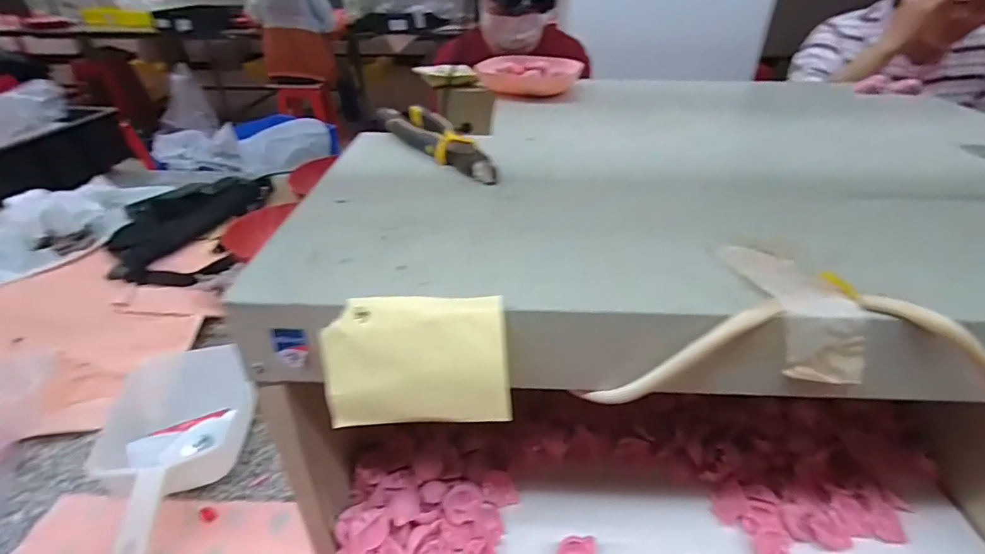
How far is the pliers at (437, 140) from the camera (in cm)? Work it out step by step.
Edge pixels: (377, 109), (497, 182)
Actual size across the line of sight ≈ 13.1 cm
Size in the image = √((497 - 377)² + (182 - 109)²) = 140 px
Focal length ≈ 490 px
Distance = focal length · actual size / size in the image = 490 · 13.1 / 140 = 45.9 cm
